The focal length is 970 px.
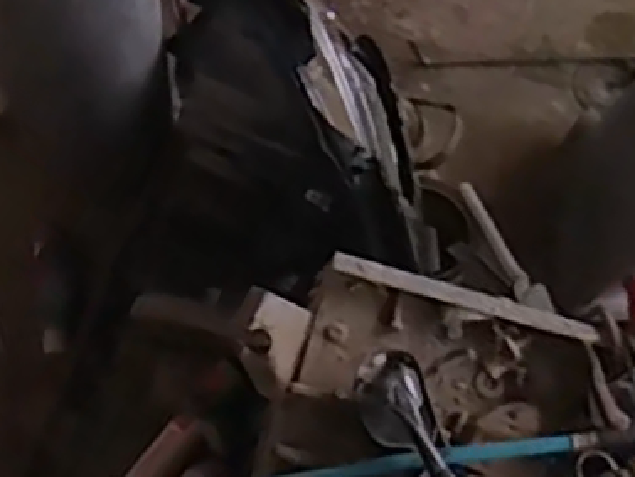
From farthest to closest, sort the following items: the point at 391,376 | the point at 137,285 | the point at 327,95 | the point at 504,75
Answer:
the point at 504,75 → the point at 137,285 → the point at 327,95 → the point at 391,376

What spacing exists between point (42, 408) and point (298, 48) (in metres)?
0.596

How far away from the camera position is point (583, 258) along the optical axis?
1.355 metres

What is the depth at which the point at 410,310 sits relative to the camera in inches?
27.92

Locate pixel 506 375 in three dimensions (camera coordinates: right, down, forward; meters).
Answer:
(0.134, 0.098, 0.712)

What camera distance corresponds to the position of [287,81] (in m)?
1.104

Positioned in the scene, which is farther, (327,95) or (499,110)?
(499,110)

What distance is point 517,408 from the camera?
69.6cm

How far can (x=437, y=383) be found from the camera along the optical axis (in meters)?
0.703

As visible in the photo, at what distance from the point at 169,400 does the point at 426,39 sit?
72.0 centimetres

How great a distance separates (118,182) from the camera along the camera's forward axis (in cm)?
137.8

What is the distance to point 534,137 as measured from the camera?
153.5 cm

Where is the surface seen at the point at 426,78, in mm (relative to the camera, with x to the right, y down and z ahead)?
(167, -247, 1532)

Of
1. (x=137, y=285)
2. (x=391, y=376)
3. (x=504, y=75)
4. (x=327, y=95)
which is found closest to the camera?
(x=391, y=376)

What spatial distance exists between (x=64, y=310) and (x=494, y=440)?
0.859 meters

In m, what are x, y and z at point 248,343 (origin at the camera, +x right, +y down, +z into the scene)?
(-0.050, 0.075, 0.692)

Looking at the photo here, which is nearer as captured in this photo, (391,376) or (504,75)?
(391,376)

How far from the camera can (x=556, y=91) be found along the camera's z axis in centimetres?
156.1

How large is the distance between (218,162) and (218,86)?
100 millimetres

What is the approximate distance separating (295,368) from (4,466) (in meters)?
0.728

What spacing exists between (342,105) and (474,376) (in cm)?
47.5

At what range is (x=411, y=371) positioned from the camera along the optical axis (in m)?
0.681

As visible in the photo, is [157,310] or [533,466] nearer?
[533,466]
